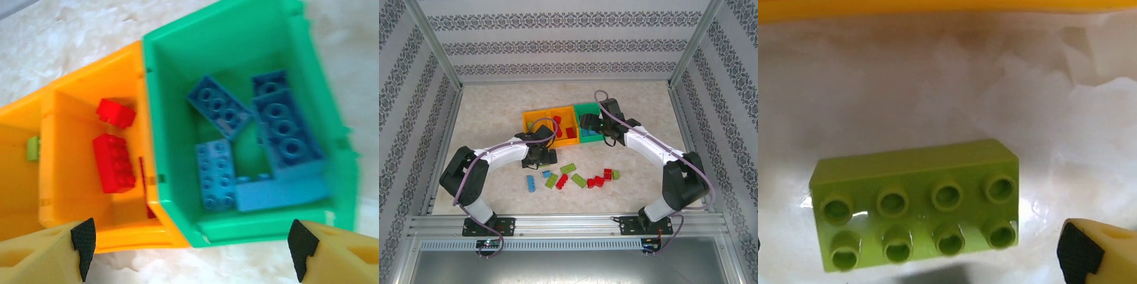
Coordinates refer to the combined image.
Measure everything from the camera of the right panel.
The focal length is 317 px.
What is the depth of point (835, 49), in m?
0.101
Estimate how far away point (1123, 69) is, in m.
0.112
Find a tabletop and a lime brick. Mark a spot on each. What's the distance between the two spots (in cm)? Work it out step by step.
Tabletop: pixel (893, 82), depth ~ 10.5 cm
Lime brick: pixel (917, 203), depth ~ 9.6 cm
Gap across the image ~ 3.8 cm
Depth gap = 10.5 - 9.6 = 0.9 cm
Total distance = sqrt(gap across the image**2 + depth gap**2) = sqrt(3.8**2 + 0.9**2) = 3.9 cm
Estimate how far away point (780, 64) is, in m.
0.100
